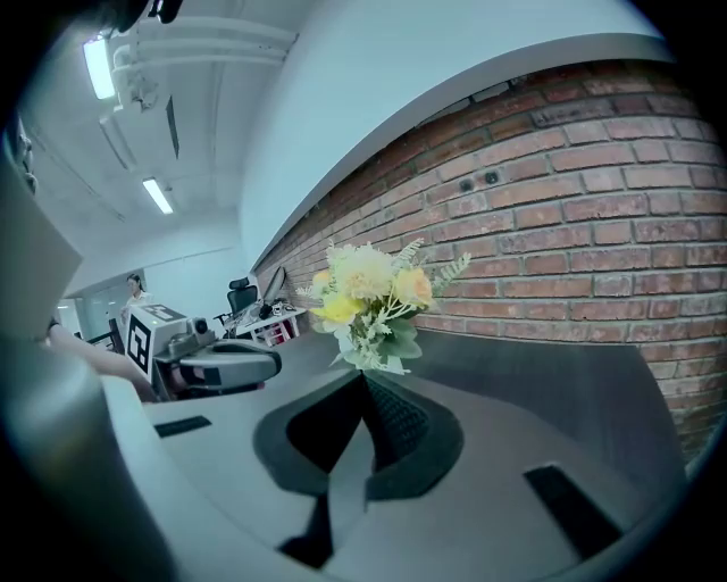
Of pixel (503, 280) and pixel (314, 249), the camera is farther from pixel (314, 249).
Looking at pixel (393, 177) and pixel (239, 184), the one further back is pixel (239, 184).
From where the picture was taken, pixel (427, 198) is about 0.49 m away.
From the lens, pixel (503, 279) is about 0.39 m away.
